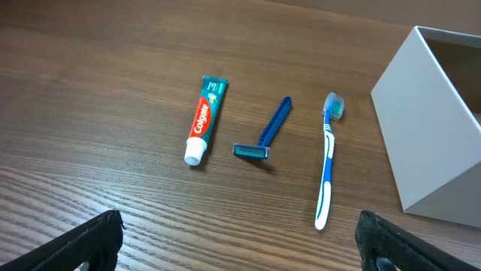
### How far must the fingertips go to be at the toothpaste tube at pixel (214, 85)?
roughly 0.250 m

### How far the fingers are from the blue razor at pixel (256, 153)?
roughly 0.163 m

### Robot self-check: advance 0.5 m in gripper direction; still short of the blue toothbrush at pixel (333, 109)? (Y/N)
N

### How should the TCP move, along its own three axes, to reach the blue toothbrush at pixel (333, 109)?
The gripper should go 0.118 m right, 0.035 m down and 0.225 m forward.

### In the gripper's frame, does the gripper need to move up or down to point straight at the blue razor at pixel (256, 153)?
In the end effector's frame, the vertical direction toward the blue razor at pixel (256, 153) is down.

